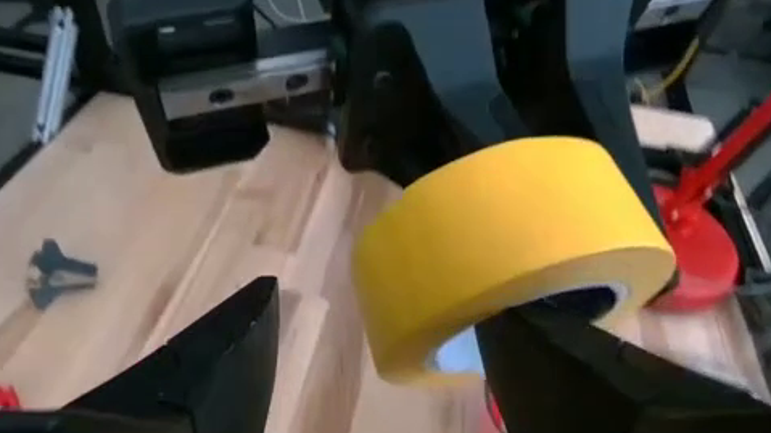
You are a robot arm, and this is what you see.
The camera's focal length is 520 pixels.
### How far do the fingertips need to slide left or right to match up with the yellow tape at pixel (523, 224), in mm? A rough figure will do. Reply in plain English.
21 mm to the right, approximately.

### Q: Based on the wrist camera image, which vertical direction must the end effector shift to point directly at the yellow tape at pixel (523, 224)? Reply in plain English.
Shift up, then it points at the yellow tape at pixel (523, 224).

### So how far away from us is the yellow tape at pixel (523, 224) in this picture, in mm? A rough figure will do. Reply in plain English.
It's roughly 86 mm from the lens.

